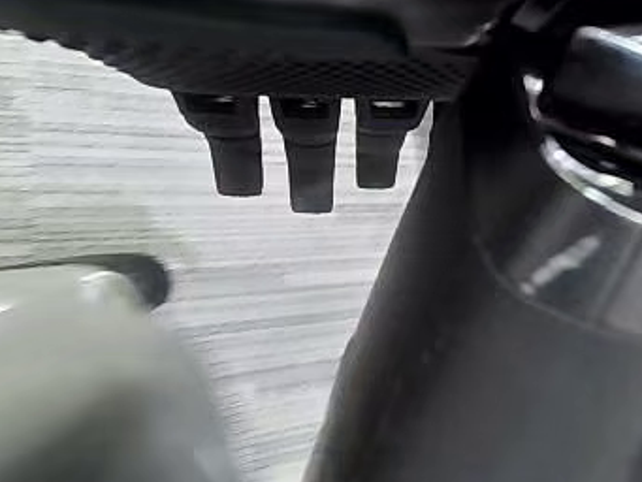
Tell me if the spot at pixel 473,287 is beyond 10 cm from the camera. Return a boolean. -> False
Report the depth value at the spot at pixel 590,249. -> Around 5.8 cm.
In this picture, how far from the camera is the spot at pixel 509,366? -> Around 6.7 cm.
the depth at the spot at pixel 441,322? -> Around 7.1 cm.
